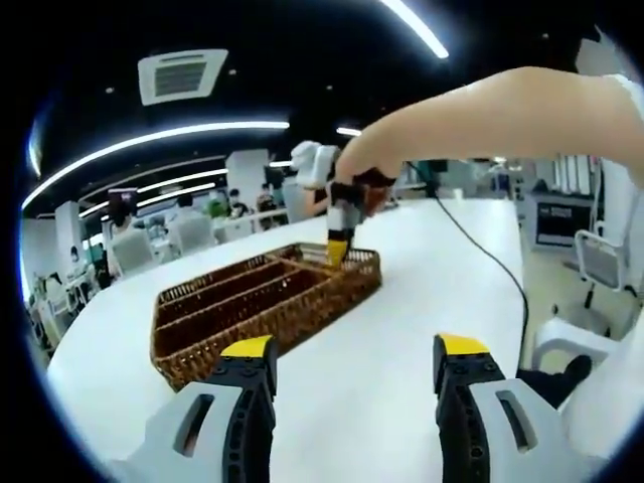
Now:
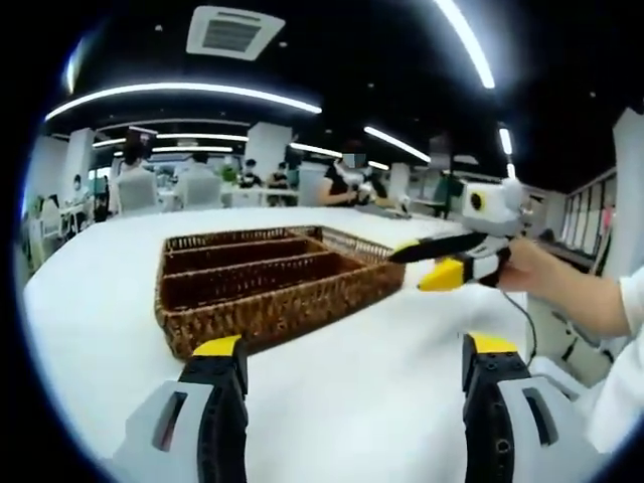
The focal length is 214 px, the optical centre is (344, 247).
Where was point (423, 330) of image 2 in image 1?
[401, 328]
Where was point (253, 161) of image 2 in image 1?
[236, 190]
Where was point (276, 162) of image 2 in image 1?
[259, 185]
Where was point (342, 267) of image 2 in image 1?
[314, 281]
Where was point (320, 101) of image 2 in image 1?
[286, 115]
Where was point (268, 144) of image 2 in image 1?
[246, 170]
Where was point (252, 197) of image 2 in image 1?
[244, 226]
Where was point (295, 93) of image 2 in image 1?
[259, 114]
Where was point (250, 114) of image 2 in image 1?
[221, 146]
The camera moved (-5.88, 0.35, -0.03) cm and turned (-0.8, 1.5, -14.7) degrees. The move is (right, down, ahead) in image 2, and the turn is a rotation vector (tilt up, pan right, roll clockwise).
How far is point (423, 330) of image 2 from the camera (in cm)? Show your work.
Same point in image 1: (401, 328)
Lens distortion: too large to triangulate
Estimated depth ≈ 22.7 cm
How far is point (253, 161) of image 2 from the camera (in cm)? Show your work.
Same point in image 1: (236, 190)
Lens distortion: too large to triangulate
Estimated depth ≈ 332.3 cm
